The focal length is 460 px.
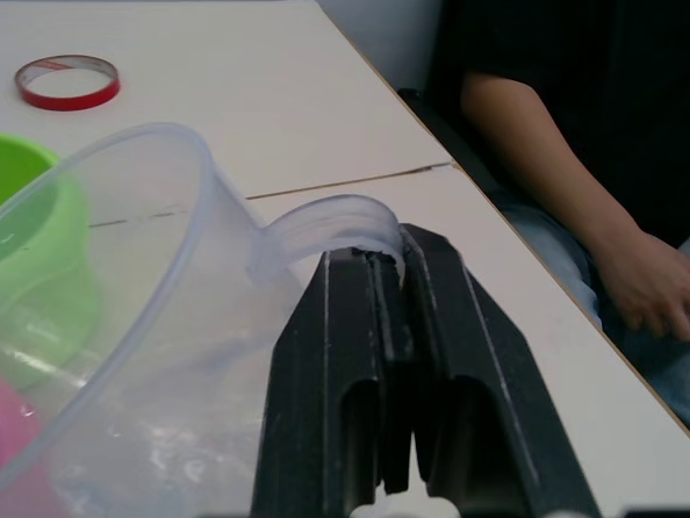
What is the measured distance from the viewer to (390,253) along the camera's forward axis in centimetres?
7.9

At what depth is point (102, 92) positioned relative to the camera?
1.403 ft

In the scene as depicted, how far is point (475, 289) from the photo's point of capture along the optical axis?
6.8 centimetres

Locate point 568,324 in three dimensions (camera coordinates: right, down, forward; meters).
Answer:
(0.152, 0.044, 0.306)

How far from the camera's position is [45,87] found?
17.37 inches

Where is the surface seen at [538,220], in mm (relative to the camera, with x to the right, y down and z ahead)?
(265, -54, 618)

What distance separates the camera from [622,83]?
1.974 ft

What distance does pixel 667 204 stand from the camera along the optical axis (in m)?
0.738

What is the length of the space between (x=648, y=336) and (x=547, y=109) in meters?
0.339

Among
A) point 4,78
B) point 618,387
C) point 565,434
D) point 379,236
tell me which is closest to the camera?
point 565,434

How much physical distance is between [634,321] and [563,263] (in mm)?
109

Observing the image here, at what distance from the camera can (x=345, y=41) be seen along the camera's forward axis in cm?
63.4

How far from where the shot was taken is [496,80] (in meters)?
0.595

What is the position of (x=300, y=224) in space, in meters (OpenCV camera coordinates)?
(-0.009, -0.007, 0.093)

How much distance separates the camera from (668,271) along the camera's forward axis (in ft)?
1.742

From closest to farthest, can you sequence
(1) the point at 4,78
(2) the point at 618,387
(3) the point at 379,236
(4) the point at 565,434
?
1. (4) the point at 565,434
2. (3) the point at 379,236
3. (2) the point at 618,387
4. (1) the point at 4,78

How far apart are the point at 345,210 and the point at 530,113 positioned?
57.4 cm

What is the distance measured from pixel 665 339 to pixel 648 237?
13.5 centimetres

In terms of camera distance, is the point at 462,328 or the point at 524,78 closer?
the point at 462,328

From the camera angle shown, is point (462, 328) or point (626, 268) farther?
point (626, 268)

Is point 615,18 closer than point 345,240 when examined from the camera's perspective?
No

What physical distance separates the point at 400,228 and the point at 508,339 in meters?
0.032

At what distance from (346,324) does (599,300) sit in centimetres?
64.1
